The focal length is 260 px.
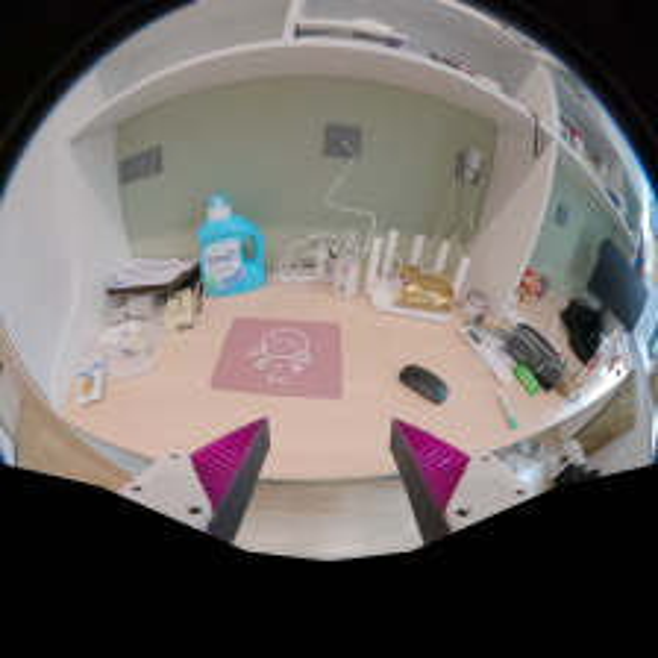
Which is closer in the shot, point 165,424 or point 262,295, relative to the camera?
point 165,424

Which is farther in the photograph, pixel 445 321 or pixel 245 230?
pixel 445 321

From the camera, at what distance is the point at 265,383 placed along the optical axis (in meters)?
0.479

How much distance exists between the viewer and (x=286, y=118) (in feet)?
1.546

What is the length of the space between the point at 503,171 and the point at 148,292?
1.042m

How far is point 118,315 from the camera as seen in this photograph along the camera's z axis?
20.78 inches

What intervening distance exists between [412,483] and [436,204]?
0.754 metres

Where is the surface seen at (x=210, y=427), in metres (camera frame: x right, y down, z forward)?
(-0.212, 0.176, 0.397)

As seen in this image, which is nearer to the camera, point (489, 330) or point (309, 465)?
point (309, 465)

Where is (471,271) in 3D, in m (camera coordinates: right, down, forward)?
(0.471, -0.187, 0.746)

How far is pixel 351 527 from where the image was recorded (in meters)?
0.853

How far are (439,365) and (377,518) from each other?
83.1 centimetres

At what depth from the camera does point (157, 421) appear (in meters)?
0.382

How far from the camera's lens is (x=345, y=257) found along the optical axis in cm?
62.1

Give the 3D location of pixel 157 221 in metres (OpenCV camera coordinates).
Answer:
(-0.535, -0.330, 0.611)

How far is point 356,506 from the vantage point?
0.930 metres

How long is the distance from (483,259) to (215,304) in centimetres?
80.0

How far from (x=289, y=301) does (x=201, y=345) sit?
0.853 ft

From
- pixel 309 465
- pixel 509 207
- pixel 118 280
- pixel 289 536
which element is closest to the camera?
pixel 309 465

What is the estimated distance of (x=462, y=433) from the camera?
0.417 m

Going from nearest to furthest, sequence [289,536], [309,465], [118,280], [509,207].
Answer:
[309,465] < [509,207] < [118,280] < [289,536]

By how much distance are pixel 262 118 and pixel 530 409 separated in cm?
97.1

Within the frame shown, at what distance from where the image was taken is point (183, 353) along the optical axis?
513 mm
